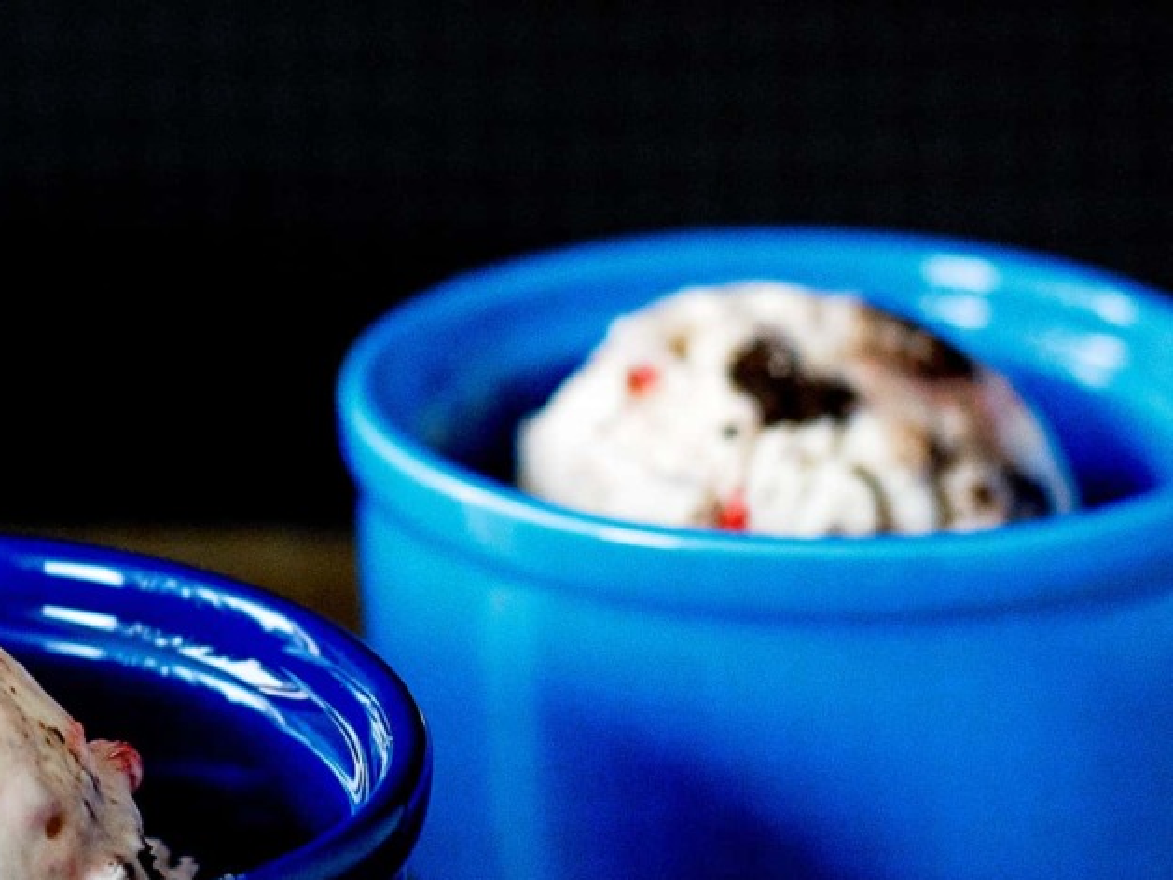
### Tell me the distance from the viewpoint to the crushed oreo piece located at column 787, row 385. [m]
about 0.391 m

